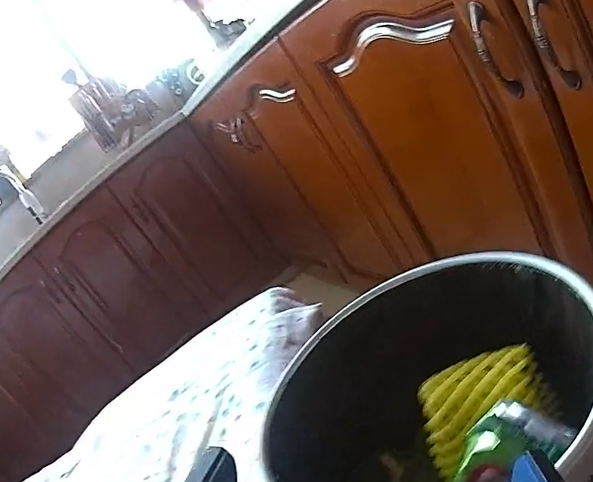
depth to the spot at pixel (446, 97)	532 millimetres
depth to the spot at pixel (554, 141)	426 millimetres
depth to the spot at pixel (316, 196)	1108 millimetres
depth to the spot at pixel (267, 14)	698 millimetres
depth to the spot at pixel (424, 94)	563 millimetres
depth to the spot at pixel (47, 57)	1930 millimetres
